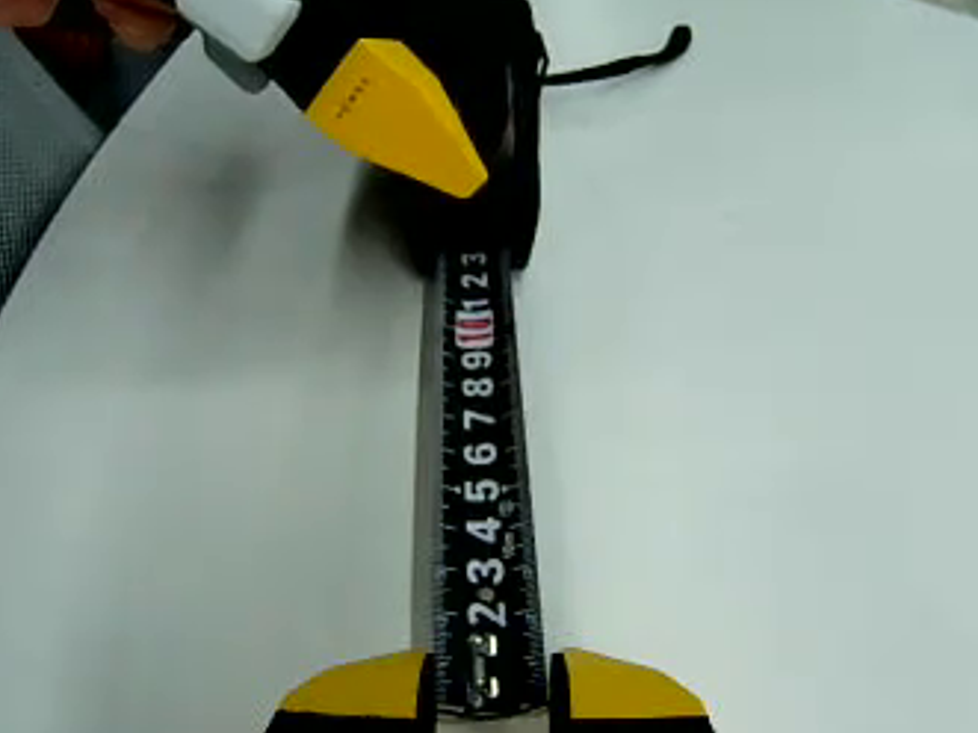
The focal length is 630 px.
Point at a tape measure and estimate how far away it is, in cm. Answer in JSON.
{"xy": [491, 645], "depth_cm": 11.4}
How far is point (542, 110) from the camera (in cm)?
28.5
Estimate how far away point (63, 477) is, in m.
0.165
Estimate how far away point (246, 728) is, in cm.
12.3
